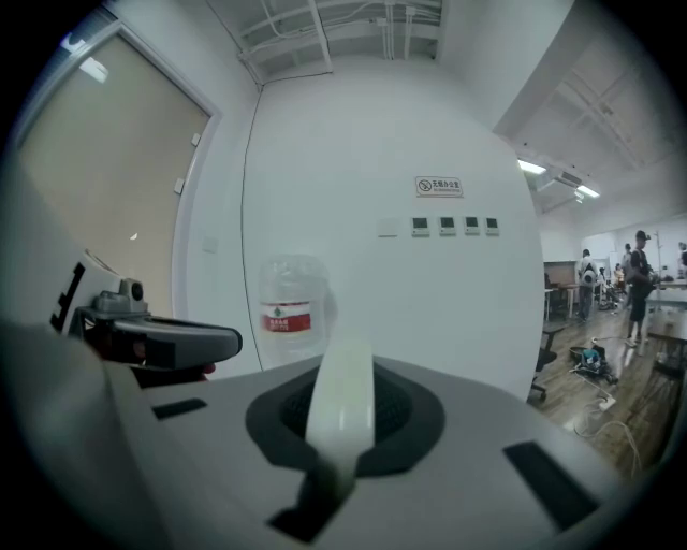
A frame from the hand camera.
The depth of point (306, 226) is 77.5 centimeters.
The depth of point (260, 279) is 55.2 centimeters.
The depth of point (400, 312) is 69.3 centimeters.
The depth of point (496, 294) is 62.2 centimeters.
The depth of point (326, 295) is 74.5 centimeters.
